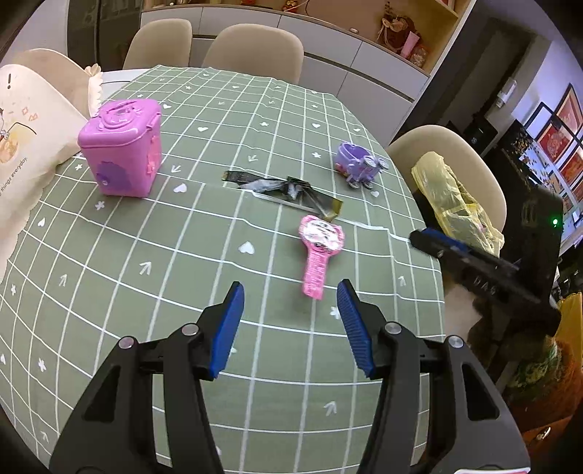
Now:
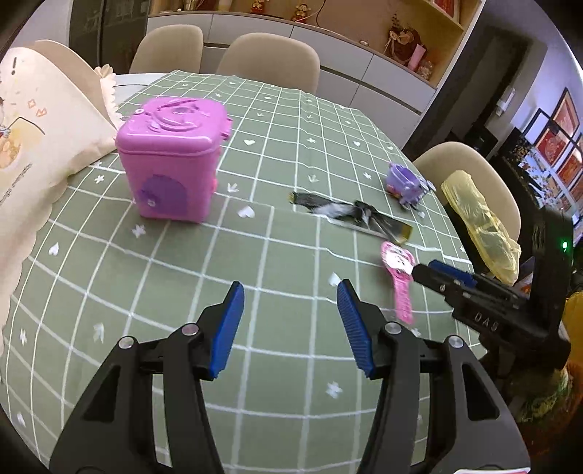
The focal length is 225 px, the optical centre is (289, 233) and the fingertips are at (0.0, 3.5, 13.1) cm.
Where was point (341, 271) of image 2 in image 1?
[257, 240]
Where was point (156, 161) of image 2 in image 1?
[102, 152]
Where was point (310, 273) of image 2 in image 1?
[222, 239]
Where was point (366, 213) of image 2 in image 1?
[295, 188]
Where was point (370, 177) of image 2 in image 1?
[319, 156]
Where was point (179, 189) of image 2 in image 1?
[120, 172]
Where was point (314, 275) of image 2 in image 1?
[225, 242]
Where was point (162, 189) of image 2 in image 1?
[109, 172]
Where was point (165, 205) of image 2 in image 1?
[113, 184]
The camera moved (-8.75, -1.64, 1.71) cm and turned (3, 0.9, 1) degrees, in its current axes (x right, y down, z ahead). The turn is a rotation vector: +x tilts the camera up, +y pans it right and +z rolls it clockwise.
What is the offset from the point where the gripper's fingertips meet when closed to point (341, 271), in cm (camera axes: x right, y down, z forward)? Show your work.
Same point in image 1: (257, 240)
Lens distortion: small
Corrected for the turn = (257, 240) rotated by (-3, -0.9, -1) degrees = (254, 252)
Shift in x = 254 − 341 = -87 px
Pixels from centre = 254 − 289 = -35 px
Depth = (focal length × move right − pixels from centre × move ahead) ÷ shift = (225 × (-8.75) − (-35) × 1.71) ÷ (-87) = (-1968.75 − (-59.85)) ÷ (-87) = -1908.9 ÷ (-87) = 21.9 cm
Right of the camera ≈ 5.3 cm
Down from the camera ≈ 3.9 cm
Offset = (right, down, depth) − fingertips = (5.3, 3.9, 21.9) − (0.0, 3.5, 13.1) = (5.3, 0.4, 8.8) cm
Is that point where the fingertips would close? no
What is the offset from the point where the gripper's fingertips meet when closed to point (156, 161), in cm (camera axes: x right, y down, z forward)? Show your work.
Same point in image 1: (102, 152)
Lens distortion: too large to triangulate
Depth by eye ≈ 12.7 cm
Right of the camera ≈ -9.0 cm
Down from the camera ≈ -4.8 cm
Offset = (right, down, depth) − fingertips = (-9.0, -4.8, 12.7) − (0.0, 3.5, 13.1) = (-9.0, -8.3, -0.4) cm
Is that point where the fingertips would close? no
